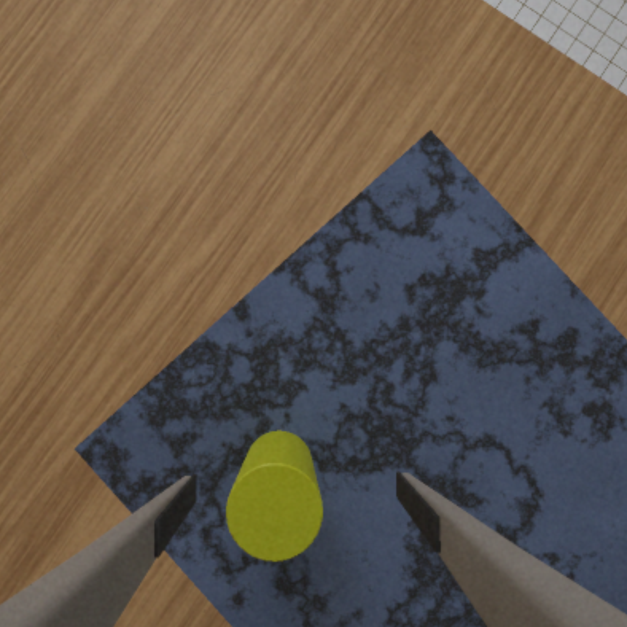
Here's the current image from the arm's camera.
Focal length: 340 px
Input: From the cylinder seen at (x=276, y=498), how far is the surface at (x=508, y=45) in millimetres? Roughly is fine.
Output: 323 mm
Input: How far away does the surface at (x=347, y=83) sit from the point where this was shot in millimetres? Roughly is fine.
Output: 250 mm
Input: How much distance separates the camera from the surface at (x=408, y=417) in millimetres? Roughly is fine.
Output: 219 mm
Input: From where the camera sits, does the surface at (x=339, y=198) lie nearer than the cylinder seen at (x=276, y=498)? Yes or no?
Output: no
